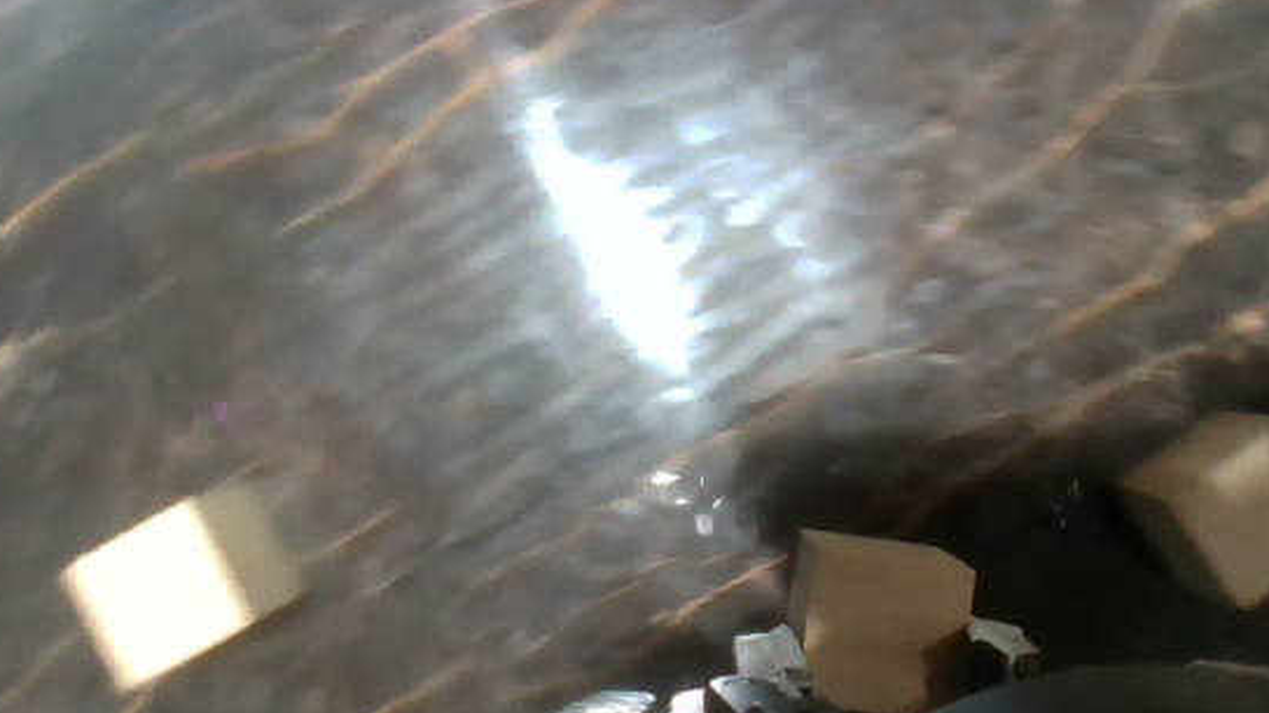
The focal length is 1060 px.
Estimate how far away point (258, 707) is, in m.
0.26
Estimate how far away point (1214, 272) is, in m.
0.25
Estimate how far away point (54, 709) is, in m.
0.26
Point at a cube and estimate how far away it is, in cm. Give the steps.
Location: (190, 576)
Endpoints: (148, 519), (215, 645)
Size in pixels = sqrt((215 - 148)^2 + (645 - 519)^2) = 143 px
Real size ≈ 3.0 cm
Depth = focal length * real size / size in pixels = 1060 * 3.0 / 143 = 22.2 cm
